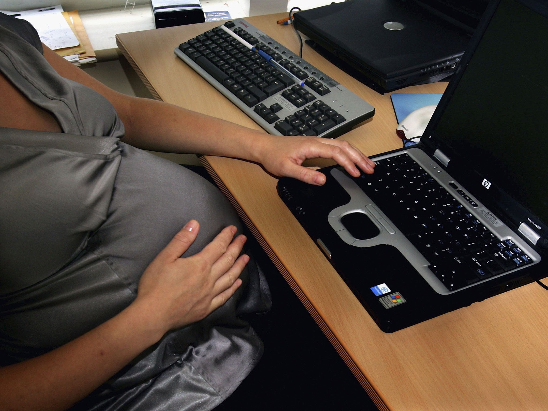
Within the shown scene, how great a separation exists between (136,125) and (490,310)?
2.27 feet

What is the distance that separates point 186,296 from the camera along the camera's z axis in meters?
0.60

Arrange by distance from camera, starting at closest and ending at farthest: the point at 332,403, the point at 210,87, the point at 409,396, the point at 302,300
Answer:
the point at 409,396
the point at 302,300
the point at 332,403
the point at 210,87

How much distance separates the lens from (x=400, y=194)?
0.62 m

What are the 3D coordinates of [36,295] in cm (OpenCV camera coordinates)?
(-32, 12, 54)

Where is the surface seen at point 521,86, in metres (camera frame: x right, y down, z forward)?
(0.33, -0.16, 0.53)

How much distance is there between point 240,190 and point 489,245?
0.38 meters

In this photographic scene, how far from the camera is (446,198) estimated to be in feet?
2.00

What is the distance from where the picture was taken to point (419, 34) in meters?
0.91

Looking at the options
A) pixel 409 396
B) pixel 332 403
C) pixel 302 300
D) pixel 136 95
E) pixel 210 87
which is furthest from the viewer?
pixel 136 95

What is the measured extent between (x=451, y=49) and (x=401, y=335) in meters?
0.66

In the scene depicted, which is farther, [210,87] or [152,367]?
[210,87]

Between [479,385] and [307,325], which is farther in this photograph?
[307,325]

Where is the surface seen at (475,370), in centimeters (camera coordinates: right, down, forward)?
(24, 20, 48)

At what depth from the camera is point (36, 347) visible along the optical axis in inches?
22.3

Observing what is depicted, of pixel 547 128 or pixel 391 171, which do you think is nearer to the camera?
pixel 547 128

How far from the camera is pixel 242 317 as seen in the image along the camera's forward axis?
0.75 metres

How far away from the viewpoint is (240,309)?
2.43 ft

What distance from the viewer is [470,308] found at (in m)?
0.54

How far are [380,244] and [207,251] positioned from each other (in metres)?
0.27

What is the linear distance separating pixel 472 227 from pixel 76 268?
1.84 feet

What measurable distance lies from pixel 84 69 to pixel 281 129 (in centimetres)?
90

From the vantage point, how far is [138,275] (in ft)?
1.97
